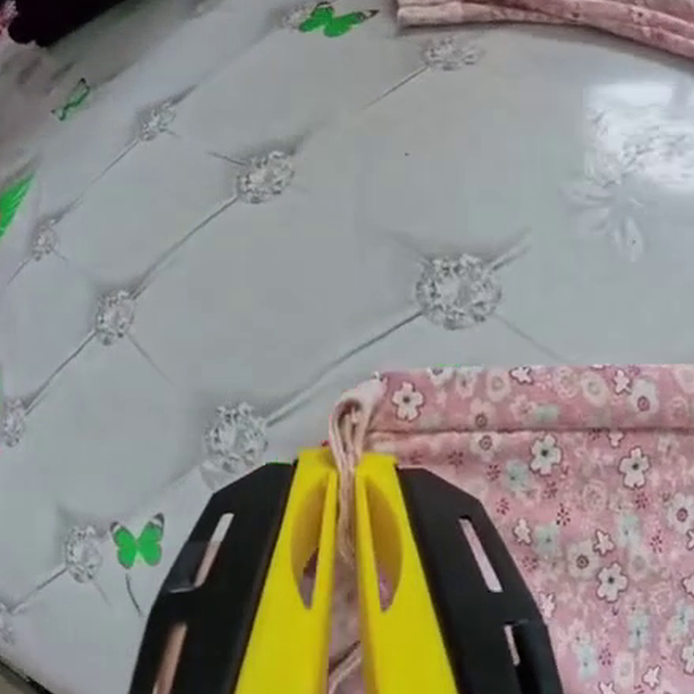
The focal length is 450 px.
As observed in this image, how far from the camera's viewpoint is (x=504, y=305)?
180 millimetres

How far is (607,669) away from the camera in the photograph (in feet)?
0.406

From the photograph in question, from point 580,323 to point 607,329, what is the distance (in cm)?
1.1

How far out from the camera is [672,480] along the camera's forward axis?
14.2 centimetres

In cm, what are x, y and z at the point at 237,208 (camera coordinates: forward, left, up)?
(24.0, 5.9, 7.7)

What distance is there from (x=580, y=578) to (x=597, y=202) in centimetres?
15.8

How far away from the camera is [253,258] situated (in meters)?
0.227

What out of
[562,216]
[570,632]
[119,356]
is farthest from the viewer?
[119,356]

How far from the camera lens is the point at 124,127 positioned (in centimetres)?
30.4

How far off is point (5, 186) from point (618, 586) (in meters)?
0.553

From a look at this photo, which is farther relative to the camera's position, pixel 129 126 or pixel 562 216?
pixel 129 126

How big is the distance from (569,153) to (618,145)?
0.083ft

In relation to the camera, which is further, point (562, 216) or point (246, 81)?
point (246, 81)

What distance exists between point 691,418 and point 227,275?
0.724 ft

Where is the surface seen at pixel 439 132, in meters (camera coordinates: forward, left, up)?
(0.213, -0.044, 0.108)

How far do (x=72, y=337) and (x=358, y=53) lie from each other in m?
0.247

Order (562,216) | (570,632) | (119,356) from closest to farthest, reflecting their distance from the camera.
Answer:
(570,632)
(562,216)
(119,356)

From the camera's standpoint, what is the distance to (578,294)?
0.171 m

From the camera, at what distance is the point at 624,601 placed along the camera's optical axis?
0.134 meters

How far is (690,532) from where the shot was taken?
134 mm

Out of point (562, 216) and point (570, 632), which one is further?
point (562, 216)

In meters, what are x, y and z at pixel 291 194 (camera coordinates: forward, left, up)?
(0.230, 0.028, 0.080)

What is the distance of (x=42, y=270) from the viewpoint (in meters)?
0.295
